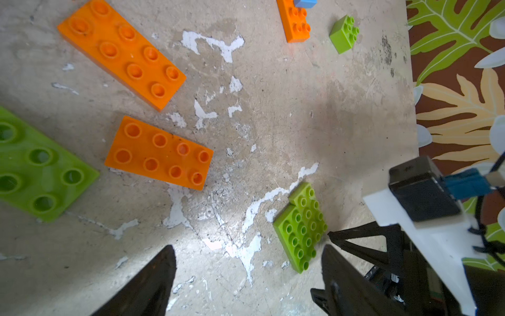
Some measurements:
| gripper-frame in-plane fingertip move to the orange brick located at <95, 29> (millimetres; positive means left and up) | +92, +103 |
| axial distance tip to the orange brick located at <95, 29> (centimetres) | 6.3 |
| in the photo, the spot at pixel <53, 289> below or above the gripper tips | below |
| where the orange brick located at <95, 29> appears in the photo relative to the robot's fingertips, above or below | above |
